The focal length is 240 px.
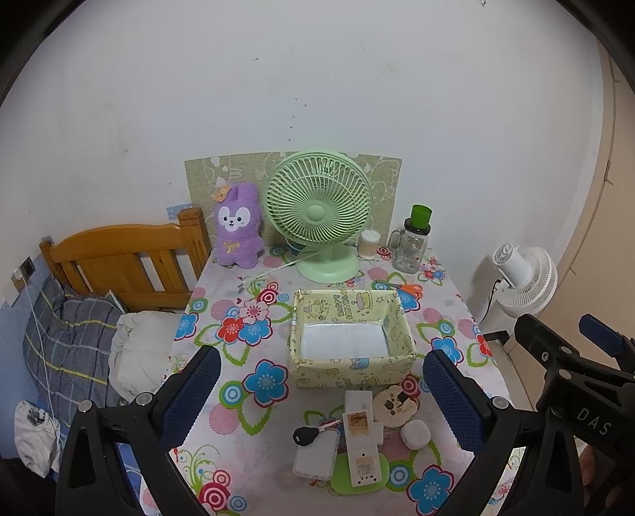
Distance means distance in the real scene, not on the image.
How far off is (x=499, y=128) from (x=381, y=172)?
1.468ft

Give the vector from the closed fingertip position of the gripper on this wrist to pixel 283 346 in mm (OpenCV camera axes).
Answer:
(-75, 102, 340)

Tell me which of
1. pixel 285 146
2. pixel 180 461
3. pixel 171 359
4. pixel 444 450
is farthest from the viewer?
pixel 285 146

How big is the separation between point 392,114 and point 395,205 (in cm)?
27.7

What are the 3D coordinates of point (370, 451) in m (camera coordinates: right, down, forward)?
(0.072, 0.251, 0.282)

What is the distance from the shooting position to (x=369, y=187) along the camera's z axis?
43.2 cm

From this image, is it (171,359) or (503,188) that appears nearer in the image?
(171,359)

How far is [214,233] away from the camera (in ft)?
2.289

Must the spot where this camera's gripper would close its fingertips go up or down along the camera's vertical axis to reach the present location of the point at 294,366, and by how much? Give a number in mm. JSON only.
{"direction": "down", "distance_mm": 95}

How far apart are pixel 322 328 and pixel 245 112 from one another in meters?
0.547

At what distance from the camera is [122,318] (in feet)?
1.905

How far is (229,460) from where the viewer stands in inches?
11.29

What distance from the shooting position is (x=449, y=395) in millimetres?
81

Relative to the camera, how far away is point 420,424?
1.086 ft

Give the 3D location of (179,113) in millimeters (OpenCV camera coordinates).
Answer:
(-366, -428, 448)

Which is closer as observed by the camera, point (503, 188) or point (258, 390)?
point (258, 390)

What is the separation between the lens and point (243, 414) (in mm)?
355

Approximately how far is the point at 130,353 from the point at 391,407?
62.3cm

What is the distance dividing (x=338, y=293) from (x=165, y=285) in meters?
0.691

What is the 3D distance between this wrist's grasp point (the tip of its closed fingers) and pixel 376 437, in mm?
292

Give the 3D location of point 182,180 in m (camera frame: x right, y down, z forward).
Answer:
(-0.394, -0.277, 0.577)

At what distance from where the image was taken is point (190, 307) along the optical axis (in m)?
0.531

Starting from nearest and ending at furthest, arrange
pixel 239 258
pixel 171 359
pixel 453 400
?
pixel 453 400
pixel 171 359
pixel 239 258

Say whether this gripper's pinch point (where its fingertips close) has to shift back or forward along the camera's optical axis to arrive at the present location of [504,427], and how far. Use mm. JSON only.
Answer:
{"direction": "back", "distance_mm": 81}

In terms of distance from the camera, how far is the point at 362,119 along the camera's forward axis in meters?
0.518

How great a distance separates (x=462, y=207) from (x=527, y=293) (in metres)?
0.392
